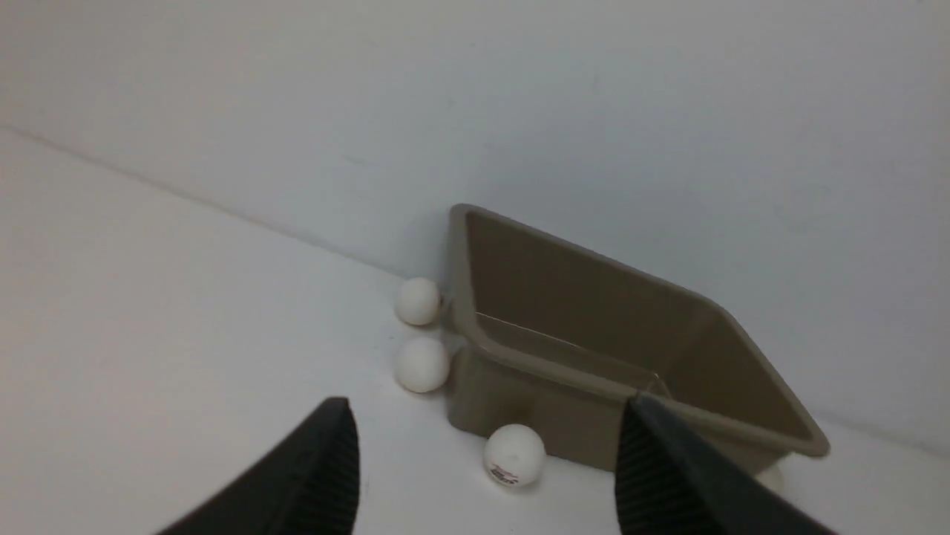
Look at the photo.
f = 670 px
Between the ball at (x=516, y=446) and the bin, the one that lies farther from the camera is the bin.
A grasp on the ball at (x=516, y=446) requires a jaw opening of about 0.040m.
